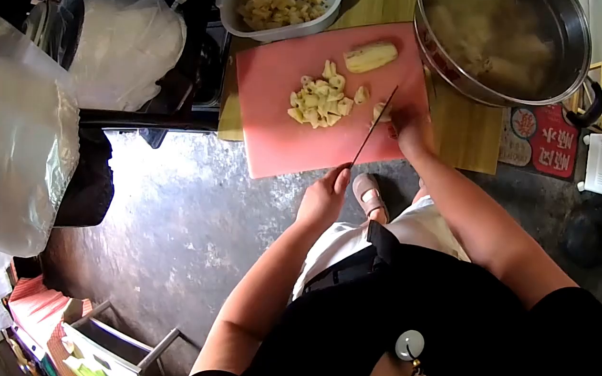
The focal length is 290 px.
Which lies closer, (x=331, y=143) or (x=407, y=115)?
(x=407, y=115)

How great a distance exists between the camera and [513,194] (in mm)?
1083

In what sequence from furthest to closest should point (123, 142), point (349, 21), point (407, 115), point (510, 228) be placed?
1. point (123, 142)
2. point (349, 21)
3. point (407, 115)
4. point (510, 228)

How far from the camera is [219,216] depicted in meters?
1.402

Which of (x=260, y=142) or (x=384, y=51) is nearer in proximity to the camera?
(x=384, y=51)

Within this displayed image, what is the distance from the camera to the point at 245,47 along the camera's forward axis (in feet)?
1.901

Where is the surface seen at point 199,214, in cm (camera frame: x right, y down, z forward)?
(-51.6, 12.8, 141.8)

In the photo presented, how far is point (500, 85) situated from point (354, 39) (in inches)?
11.63

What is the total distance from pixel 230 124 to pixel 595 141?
1.477 metres

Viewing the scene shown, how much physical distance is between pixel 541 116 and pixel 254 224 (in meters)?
1.439

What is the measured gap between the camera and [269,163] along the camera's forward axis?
1.908 ft

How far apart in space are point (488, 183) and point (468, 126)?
753mm

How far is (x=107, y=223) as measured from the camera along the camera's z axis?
1.543 meters

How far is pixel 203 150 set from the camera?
138.2cm

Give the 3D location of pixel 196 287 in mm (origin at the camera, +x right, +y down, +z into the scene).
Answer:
(-583, 522, 1461)

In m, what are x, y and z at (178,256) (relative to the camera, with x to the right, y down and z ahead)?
(-0.678, 0.357, 1.471)

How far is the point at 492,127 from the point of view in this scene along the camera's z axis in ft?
1.614

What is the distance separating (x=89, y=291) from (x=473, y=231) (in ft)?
7.986

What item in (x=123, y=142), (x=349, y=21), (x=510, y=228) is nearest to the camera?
(x=510, y=228)

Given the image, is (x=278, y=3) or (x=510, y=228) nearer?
(x=510, y=228)

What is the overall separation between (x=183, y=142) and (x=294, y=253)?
1191 mm

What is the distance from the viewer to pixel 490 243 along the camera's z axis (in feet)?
0.986

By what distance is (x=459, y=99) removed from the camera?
49.7cm
